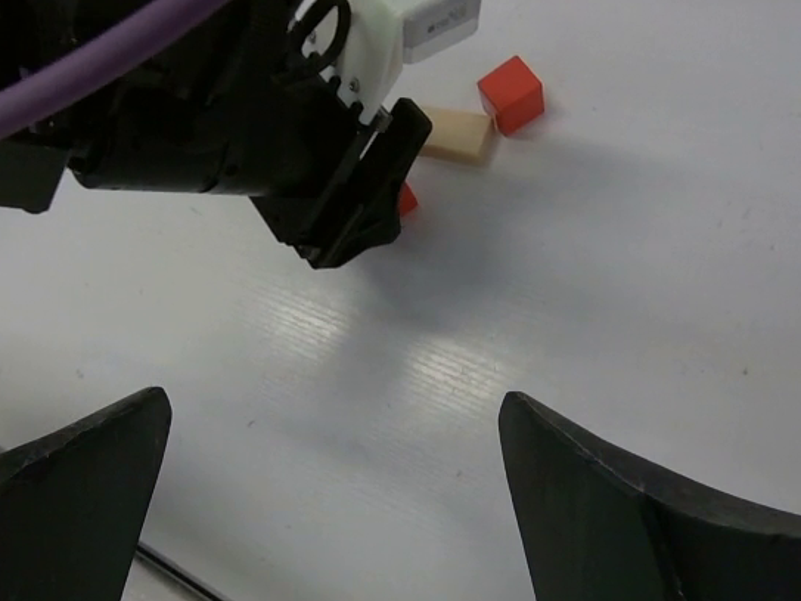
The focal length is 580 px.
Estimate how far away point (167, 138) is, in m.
0.212
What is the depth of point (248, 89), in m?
0.214
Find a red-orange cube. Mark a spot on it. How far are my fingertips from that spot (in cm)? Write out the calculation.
Where the fingertips would meet: pixel (331, 404), depth ≈ 14.9 cm
Red-orange cube: pixel (512, 90), depth ≈ 34.8 cm
Ahead = object depth − fingertip depth = 34.8 − 14.9 = 19.9 cm
Right of the fingertips ≈ 10.2 cm
Down from the fingertips ≈ -16.3 cm
Total distance = √(ahead² + right² + down²) = √(19.9² + 10.2² + (-16.3)²) = 27.7 cm
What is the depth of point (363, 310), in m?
0.385
